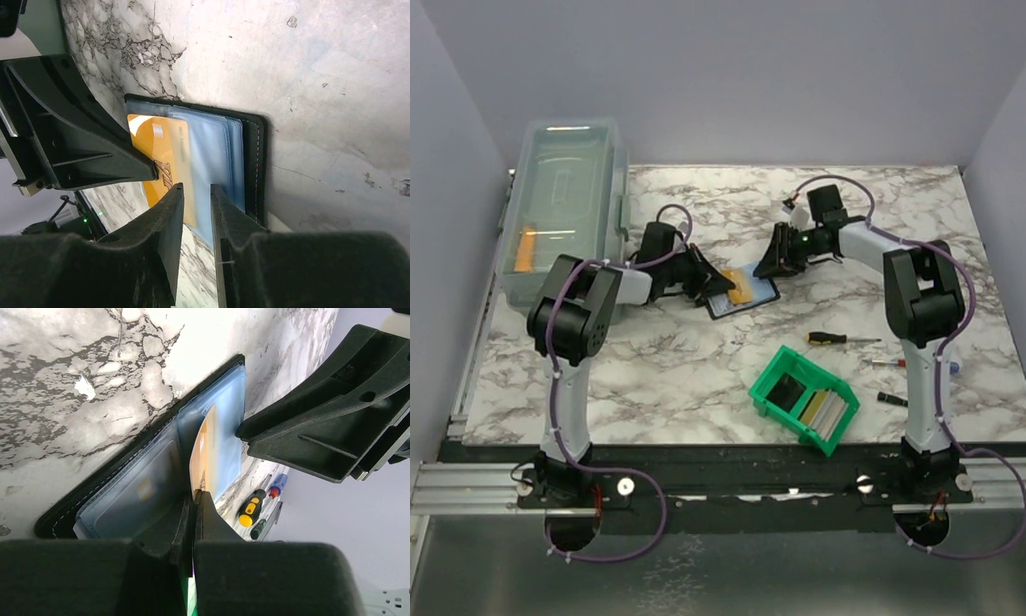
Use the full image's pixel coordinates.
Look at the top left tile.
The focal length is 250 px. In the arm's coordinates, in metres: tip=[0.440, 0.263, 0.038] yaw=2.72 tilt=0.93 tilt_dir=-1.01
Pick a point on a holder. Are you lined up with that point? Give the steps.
Holder: at (218, 160)
Going straight down, the gripper lands at: (211, 182)
Offset right in the picture: about 0.007 m
Offset up in the picture: about 0.017 m
Picture right, in the arm's axes = (cos(yaw), sin(yaw)) = (cos(2.72), sin(2.72)) = (-0.912, 0.409)
Picture up, in the arm's axes = (-sin(yaw), cos(yaw)) = (-0.409, -0.912)
Move = offset right * picture right + offset up * picture up = 0.007 * (-0.912, 0.409) + 0.017 * (-0.409, -0.912) = (-0.013, -0.013) m
Goal = tip + move = (0.440, 0.263) + (-0.013, -0.013) = (0.427, 0.250) m
Length of the move = sqrt((-0.013)^2 + (-0.013)^2) = 0.018 m
Lined up (within 0.02 m)? 0.018 < 0.02, so yes
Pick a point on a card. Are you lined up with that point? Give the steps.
Card: at (154, 147)
Going straight down, the gripper lands at: (211, 182)
Offset right in the picture: about -0.055 m
Offset up in the picture: about 0.009 m
Picture right, in the arm's axes = (cos(yaw), sin(yaw)) = (cos(2.72), sin(2.72)) = (-0.912, 0.409)
Picture up, in the arm's axes = (-sin(yaw), cos(yaw)) = (-0.409, -0.912)
Move = offset right * picture right + offset up * picture up = -0.055 * (-0.912, 0.409) + 0.009 * (-0.409, -0.912) = (0.046, -0.031) m
Goal = tip + move = (0.440, 0.263) + (0.046, -0.031) = (0.486, 0.232) m
Length of the move = sqrt(0.046^2 + (-0.031)^2) = 0.055 m
Lined up (within 0.02 m)? 0.055 >= 0.02, so no
